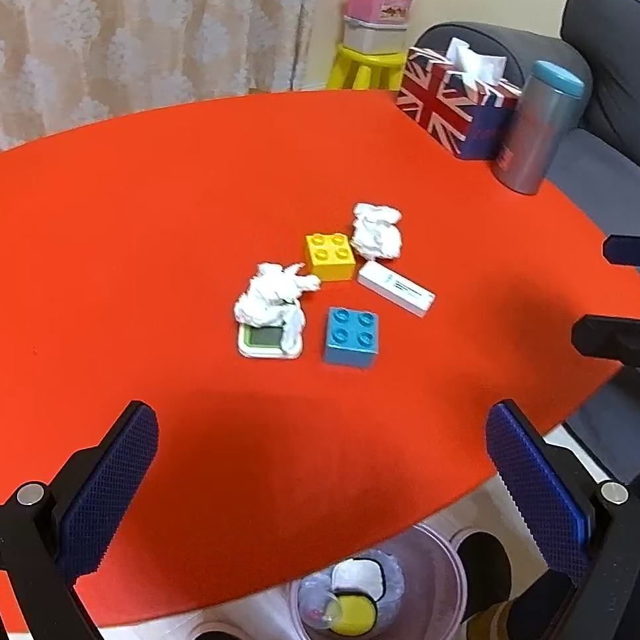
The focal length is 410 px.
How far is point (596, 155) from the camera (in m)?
0.707
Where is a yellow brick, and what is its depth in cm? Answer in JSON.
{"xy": [329, 256], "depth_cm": 29.5}
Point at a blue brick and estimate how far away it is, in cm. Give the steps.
Position in the image: (351, 335)
Opposite edges: (348, 366), (355, 310)
Apparent size = sqrt((355 - 348)**2 + (366 - 310)**2) = 56 px
True size ~ 3.6 cm
Distance = focal length * true size / apparent size = 410 * 3.6 / 56 = 26.4 cm
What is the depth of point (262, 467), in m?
0.207
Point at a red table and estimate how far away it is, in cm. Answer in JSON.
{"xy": [87, 258], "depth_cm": 28.7}
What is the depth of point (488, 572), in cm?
50.3
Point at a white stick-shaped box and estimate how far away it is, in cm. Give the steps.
Position in the image: (396, 289)
Opposite edges: (361, 268), (430, 307)
Apparent size = sqrt((430 - 361)**2 + (307 - 268)**2) = 79 px
True size ~ 5.9 cm
Distance = focal length * true size / apparent size = 410 * 5.9 / 79 = 30.6 cm
